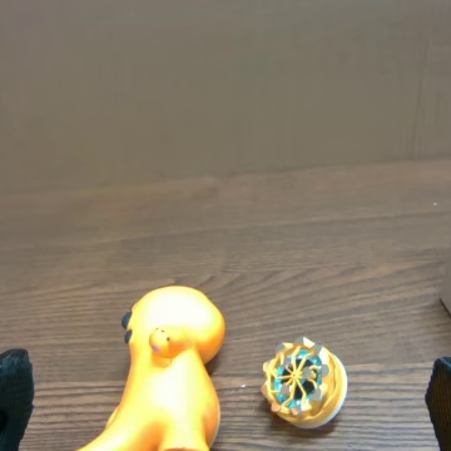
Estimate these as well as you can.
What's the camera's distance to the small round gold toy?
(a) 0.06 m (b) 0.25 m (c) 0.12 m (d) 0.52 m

b

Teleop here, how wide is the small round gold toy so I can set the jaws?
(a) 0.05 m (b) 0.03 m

a

